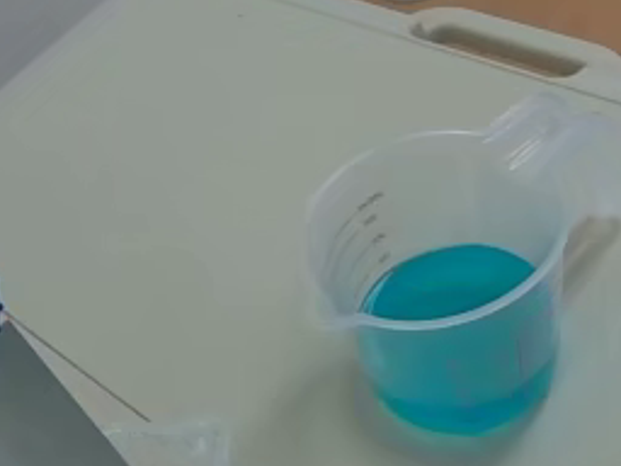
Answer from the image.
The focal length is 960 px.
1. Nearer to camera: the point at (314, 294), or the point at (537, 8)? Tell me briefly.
Closer: the point at (314, 294)
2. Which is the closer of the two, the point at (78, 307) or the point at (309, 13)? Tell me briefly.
The point at (78, 307) is closer.
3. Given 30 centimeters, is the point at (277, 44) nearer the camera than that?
No
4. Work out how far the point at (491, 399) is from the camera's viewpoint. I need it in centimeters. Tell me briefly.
Estimated at 34.3 centimeters.
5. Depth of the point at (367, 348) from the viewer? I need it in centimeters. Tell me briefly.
33.1 centimeters or so.
